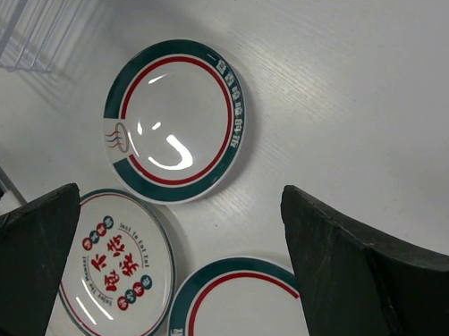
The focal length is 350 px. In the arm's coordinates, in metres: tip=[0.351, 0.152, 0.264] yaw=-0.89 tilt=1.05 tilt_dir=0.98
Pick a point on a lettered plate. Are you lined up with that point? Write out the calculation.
Lettered plate: at (236, 314)
Spot straight below the gripper: (296, 187)
Error right in the picture: about -0.069 m
Error up in the picture: about -0.142 m
Picture right, in the arm's axes = (cos(yaw), sin(yaw)) = (cos(-0.89), sin(-0.89)) = (0.629, -0.777)
Picture up, in the arm's axes = (-sin(yaw), cos(yaw)) = (0.777, 0.629)
Move = error right * picture right + error up * picture up = -0.069 * (0.629, -0.777) + (-0.142) * (0.777, 0.629) = (-0.154, -0.036) m
Goal = tip + move = (0.351, 0.152) + (-0.154, -0.036) = (0.197, 0.116) m
Distance to move = sqrt((-0.154)^2 + (-0.036)^2) = 0.158 m
Lined up (within 0.02 m)? 0.158 >= 0.02, so no
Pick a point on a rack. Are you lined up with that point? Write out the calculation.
Rack: at (21, 3)
Spot straight below the gripper: (296, 187)
Error right in the picture: about -0.298 m
Error up in the picture: about 0.220 m
Picture right, in the arm's axes = (cos(yaw), sin(yaw)) = (cos(-0.89), sin(-0.89)) = (0.629, -0.777)
Picture up, in the arm's axes = (-sin(yaw), cos(yaw)) = (0.777, 0.629)
Move = error right * picture right + error up * picture up = -0.298 * (0.629, -0.777) + 0.220 * (0.777, 0.629) = (-0.017, 0.370) m
Goal = tip + move = (0.351, 0.152) + (-0.017, 0.370) = (0.334, 0.522) m
Distance to move = sqrt((-0.017)^2 + 0.370^2) = 0.370 m
Lined up (within 0.02 m)? 0.370 >= 0.02, so no
